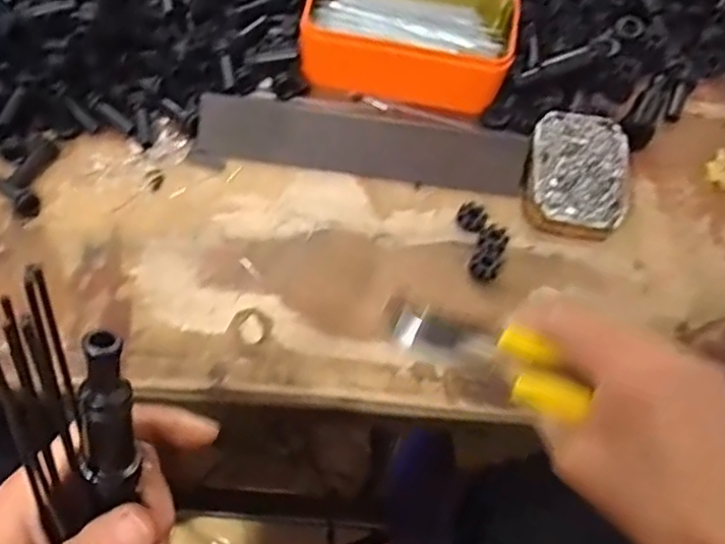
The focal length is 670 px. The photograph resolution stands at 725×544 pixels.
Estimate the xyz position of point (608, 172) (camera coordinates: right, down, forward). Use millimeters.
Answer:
(158, -64, 462)

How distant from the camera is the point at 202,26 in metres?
0.47

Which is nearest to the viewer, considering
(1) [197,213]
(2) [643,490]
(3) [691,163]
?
(2) [643,490]

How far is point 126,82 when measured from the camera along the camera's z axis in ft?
1.48

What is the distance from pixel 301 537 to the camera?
100.7cm

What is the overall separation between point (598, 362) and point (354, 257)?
17.5cm

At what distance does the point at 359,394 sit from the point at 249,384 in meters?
0.07

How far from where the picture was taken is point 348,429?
1.05m

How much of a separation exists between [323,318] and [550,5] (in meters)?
0.29

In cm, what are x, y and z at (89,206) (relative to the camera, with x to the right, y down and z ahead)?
(-17.9, -4.3, 42.3)

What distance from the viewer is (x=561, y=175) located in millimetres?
457

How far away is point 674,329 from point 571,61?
0.638 feet

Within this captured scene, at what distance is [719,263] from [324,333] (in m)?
0.26

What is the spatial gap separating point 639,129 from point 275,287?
0.871 ft

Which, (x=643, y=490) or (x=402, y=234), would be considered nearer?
(x=643, y=490)

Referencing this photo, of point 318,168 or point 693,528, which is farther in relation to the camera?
point 318,168

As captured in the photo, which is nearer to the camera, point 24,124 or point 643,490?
point 643,490

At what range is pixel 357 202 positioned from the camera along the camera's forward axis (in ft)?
1.48

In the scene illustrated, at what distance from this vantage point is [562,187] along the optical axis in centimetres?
45.2

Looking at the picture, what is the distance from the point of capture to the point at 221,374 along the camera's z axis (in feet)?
1.26

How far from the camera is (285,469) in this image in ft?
3.38

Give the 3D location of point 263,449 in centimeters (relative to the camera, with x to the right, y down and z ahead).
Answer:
(-15.6, 28.1, 103.2)

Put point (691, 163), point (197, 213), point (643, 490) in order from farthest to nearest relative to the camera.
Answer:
point (691, 163) → point (197, 213) → point (643, 490)
